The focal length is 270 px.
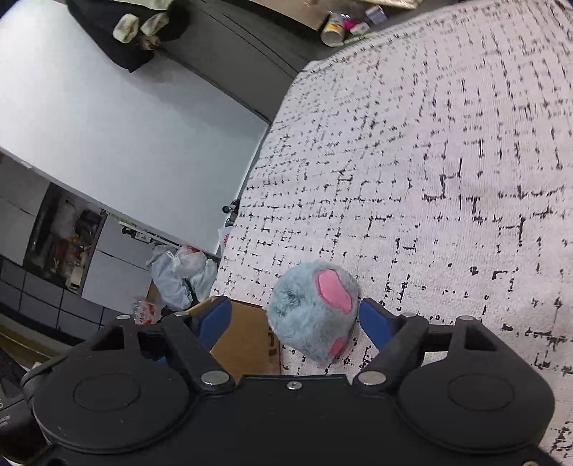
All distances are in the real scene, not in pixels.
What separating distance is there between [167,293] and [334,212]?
141.5 centimetres

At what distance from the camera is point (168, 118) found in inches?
47.34

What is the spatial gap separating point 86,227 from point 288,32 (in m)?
2.440

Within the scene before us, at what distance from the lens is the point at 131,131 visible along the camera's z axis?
108.1 cm

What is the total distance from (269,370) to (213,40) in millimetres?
1380

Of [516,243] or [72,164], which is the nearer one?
[516,243]

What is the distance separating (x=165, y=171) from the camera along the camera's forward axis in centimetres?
122.3

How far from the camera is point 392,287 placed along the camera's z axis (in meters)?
0.223

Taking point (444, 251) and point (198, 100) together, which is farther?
point (198, 100)

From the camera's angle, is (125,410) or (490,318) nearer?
(125,410)

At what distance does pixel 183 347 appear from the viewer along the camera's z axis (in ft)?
0.225

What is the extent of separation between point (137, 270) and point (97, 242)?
1.504 feet

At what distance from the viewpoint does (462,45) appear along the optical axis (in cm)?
23.6

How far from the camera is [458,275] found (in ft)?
0.580

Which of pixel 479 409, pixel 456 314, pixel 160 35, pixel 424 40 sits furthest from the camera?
pixel 160 35

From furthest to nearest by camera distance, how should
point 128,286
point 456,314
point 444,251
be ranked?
1. point 128,286
2. point 444,251
3. point 456,314

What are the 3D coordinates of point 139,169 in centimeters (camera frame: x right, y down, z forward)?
(-76.6, -33.2, 113.1)

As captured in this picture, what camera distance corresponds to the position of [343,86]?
1.352 feet

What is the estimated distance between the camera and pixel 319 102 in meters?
0.449

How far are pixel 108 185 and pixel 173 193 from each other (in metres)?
0.349

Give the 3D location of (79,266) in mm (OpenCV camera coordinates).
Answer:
(-1962, 272, 1849)

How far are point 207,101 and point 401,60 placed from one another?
1313 millimetres

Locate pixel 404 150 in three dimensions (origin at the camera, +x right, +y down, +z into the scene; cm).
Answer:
(12.0, -9.3, 26.5)
